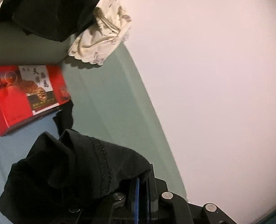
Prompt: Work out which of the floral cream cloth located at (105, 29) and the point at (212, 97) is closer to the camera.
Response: the floral cream cloth located at (105, 29)

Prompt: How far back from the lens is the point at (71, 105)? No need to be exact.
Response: 554 mm

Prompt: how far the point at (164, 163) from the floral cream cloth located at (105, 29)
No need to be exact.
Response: 697 mm

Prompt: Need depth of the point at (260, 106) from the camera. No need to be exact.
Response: 662 mm

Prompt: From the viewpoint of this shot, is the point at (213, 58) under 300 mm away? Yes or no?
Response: no

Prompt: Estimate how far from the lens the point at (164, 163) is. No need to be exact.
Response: 670 mm

